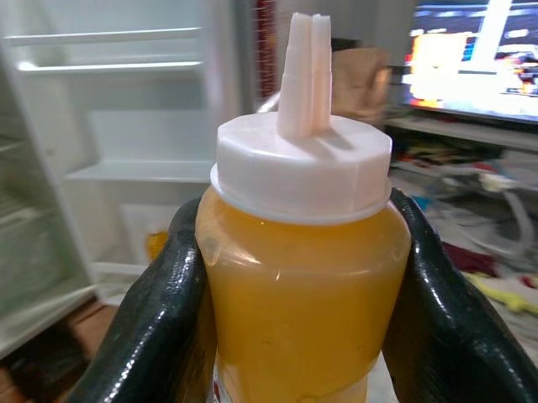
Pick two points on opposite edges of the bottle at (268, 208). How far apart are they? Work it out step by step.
Physical size ≈ 4.1 cm
Opposite edges: (199, 208), (395, 208)
Apparent size = 395 - 199 = 196 px
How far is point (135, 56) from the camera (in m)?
0.52
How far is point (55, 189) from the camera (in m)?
0.67
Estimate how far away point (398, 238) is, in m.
0.07
